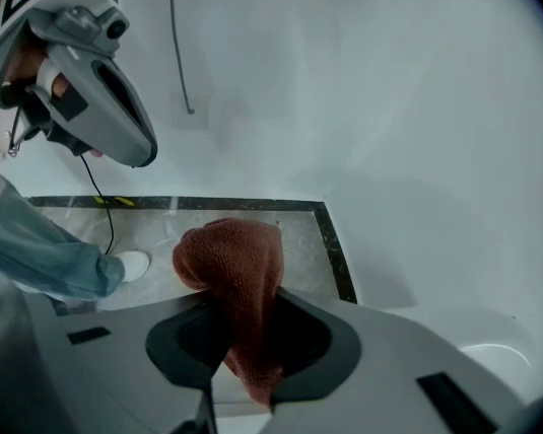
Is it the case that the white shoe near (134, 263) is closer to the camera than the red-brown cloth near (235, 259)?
no
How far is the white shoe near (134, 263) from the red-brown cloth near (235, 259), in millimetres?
About 531 millimetres.
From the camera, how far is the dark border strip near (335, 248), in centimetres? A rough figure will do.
It's about 67 centimetres away.
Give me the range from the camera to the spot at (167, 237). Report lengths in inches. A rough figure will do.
Estimated at 19 inches.
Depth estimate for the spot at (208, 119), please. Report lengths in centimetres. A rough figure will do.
It's roughly 31 centimetres from the lens.
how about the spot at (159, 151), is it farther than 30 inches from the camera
no
